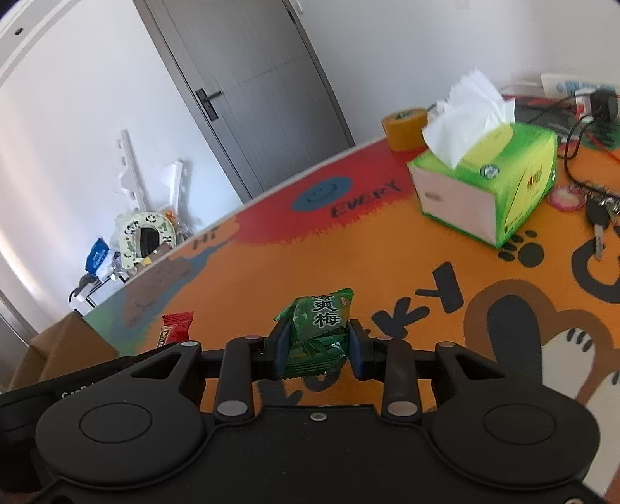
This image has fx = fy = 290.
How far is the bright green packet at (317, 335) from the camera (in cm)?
14.1
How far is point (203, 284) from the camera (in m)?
0.356
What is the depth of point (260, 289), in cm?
29.5
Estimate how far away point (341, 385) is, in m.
0.175
